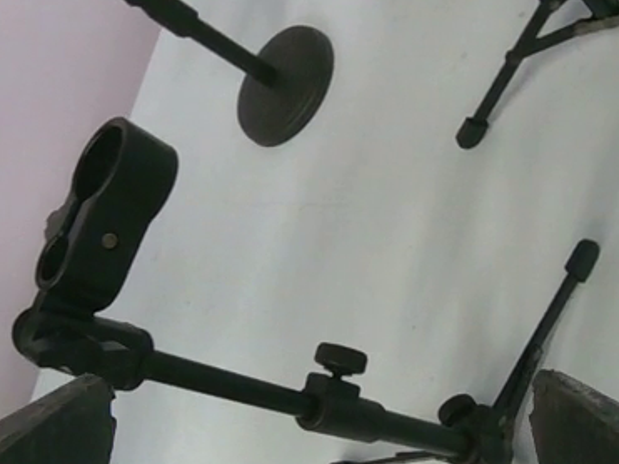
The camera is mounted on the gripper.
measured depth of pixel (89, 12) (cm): 89.5
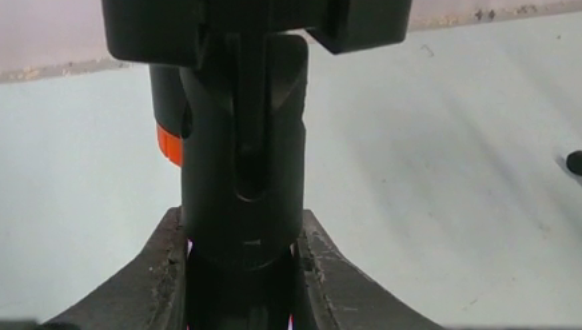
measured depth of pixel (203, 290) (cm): 11.4
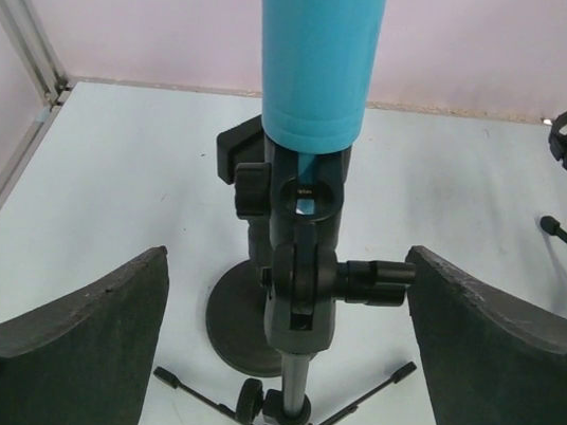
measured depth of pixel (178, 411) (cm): 36.6
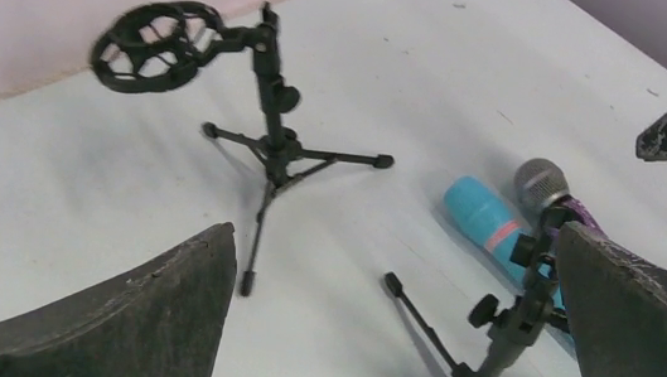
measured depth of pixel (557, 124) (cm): 59.4
